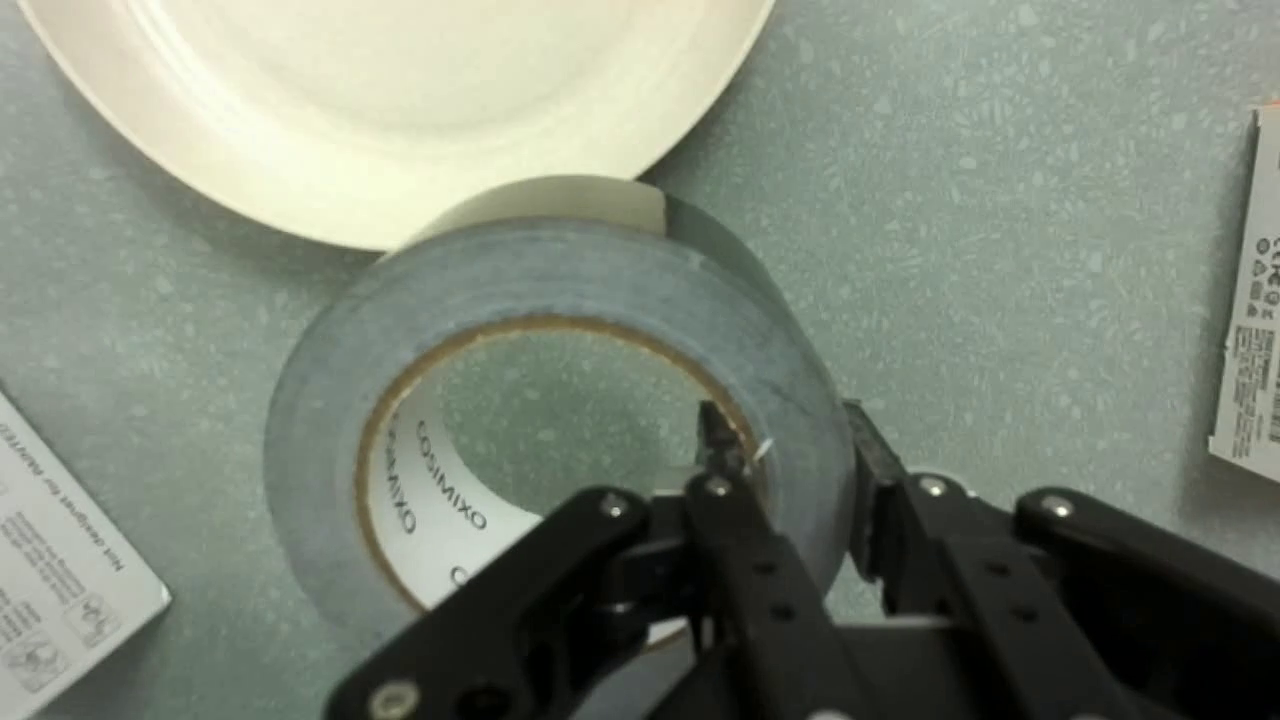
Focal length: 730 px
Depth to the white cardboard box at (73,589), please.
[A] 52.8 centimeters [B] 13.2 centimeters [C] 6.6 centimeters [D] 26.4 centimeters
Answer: D
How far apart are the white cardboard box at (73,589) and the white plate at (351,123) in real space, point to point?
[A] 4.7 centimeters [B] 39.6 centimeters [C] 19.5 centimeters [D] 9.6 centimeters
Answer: C
